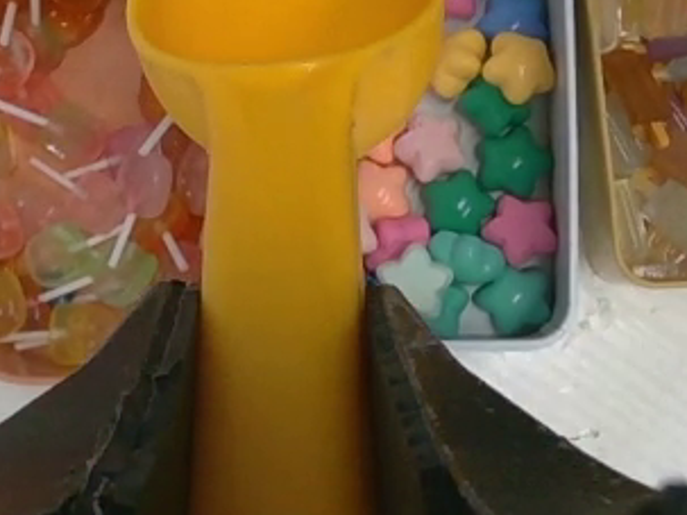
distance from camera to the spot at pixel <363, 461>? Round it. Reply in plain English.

Relative to the camera, the spot at pixel <363, 461> sits at a depth of 12 centimeters.

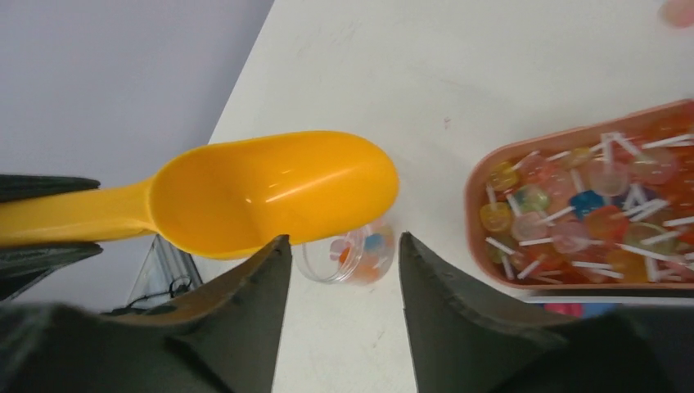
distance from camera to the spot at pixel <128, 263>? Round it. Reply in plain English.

Relative to the camera, the spot at pixel <128, 263> sits at a depth of 82 centimeters.

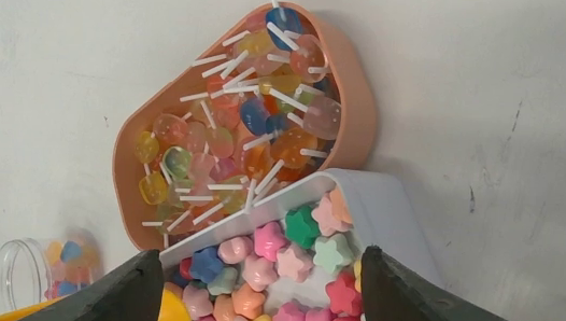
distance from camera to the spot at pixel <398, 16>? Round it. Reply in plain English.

Relative to the camera, the spot at pixel <398, 16> sits at a depth of 26 centimeters.

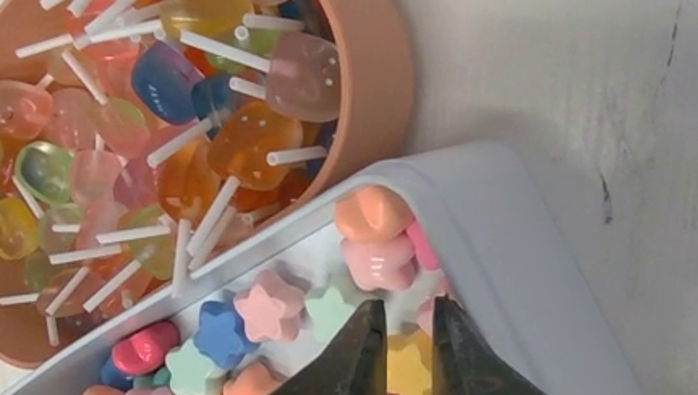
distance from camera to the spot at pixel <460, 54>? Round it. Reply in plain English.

Relative to the camera, the spot at pixel <460, 54> sits at a depth of 19 centimeters.

